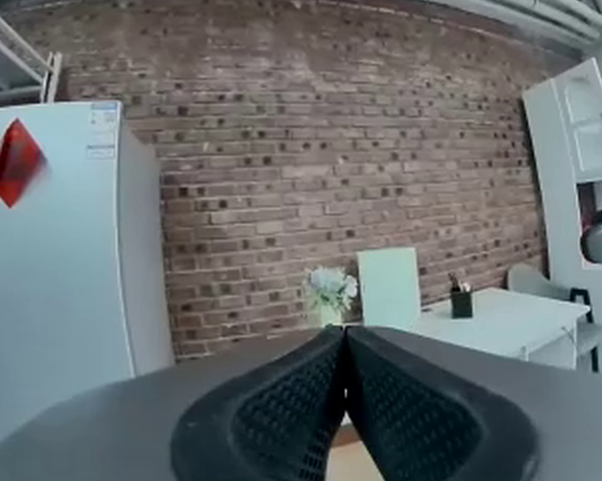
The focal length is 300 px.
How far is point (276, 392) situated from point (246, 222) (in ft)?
3.950

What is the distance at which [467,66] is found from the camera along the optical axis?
4.834ft

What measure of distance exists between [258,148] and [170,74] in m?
0.516

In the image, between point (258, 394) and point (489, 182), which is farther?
point (489, 182)

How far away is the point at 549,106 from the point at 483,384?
6.874 ft

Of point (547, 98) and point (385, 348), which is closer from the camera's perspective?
point (385, 348)

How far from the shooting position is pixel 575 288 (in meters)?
1.397

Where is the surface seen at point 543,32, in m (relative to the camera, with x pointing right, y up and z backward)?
(1.988, 1.657, -1.635)

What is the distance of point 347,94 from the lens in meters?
1.323

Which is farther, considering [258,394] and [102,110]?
[102,110]

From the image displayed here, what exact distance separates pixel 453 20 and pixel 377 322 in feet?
6.111

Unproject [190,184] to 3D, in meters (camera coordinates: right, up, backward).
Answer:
(-0.459, 0.220, -1.205)

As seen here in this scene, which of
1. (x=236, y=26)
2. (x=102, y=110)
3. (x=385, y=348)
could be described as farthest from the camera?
(x=236, y=26)

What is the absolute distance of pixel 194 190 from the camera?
3.965 ft

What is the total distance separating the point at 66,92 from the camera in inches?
41.87

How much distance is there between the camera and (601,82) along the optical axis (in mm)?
982

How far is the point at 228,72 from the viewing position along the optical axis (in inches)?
47.37

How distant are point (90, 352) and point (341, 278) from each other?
0.733 meters

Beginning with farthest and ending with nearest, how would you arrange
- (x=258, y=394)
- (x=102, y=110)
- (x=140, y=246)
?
(x=140, y=246), (x=102, y=110), (x=258, y=394)

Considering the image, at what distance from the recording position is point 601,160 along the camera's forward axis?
1.126 meters

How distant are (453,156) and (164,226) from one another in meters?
1.466

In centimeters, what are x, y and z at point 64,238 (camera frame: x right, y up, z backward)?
(-51.1, -1.2, -58.1)

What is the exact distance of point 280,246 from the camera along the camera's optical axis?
4.245 ft
